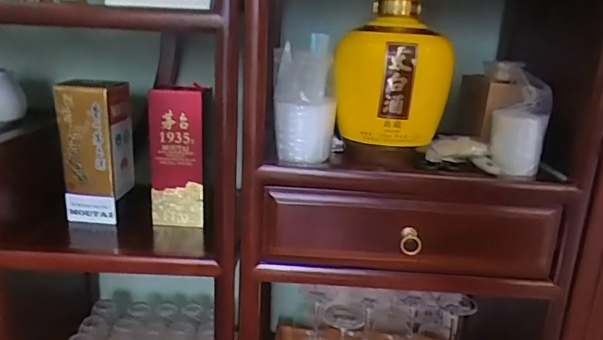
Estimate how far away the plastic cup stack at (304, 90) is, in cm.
73.1
